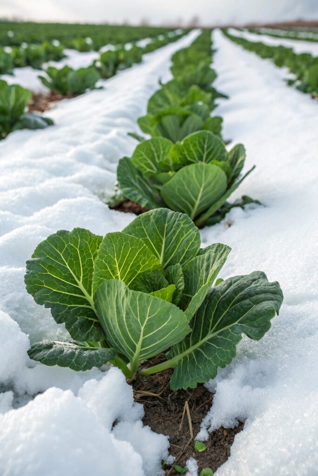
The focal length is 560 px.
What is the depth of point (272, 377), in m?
0.815
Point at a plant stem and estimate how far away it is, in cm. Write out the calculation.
Pixel: (159, 367)
Endpoints: (138, 374), (179, 359)
Apparent span = √((179 − 138)² + (374 − 359)²) = 44 px
Physical span ≈ 6.7 cm
Depth = focal length × physical span ÷ apparent span = 560 × 6.7 ÷ 44 = 85.3 cm
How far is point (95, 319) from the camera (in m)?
0.874
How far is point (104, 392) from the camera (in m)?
0.794
